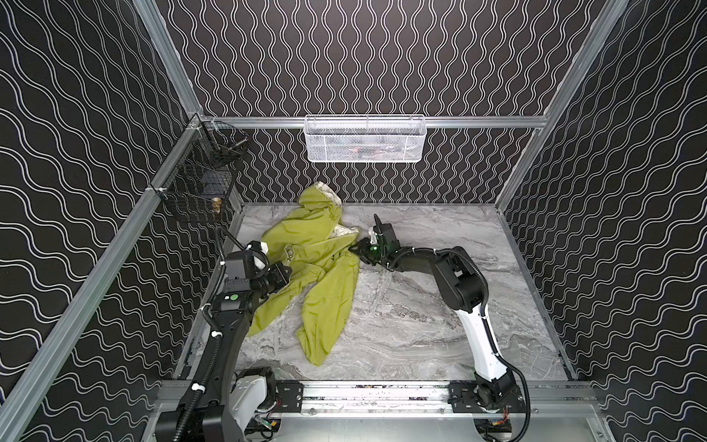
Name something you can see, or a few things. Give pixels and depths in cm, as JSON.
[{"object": "white wire mesh basket", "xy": [398, 142], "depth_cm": 96.0}, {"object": "black wire basket", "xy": [197, 181], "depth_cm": 94.9}]
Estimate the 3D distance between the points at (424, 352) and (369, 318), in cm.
19.4
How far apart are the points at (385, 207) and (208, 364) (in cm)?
90.9
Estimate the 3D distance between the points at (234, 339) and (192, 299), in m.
0.530
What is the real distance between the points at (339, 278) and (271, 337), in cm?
28.2
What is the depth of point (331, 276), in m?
0.954
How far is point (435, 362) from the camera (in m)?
0.820
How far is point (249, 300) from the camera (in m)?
0.579
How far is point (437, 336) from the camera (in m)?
0.868
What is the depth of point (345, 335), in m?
0.869
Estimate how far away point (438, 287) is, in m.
0.648
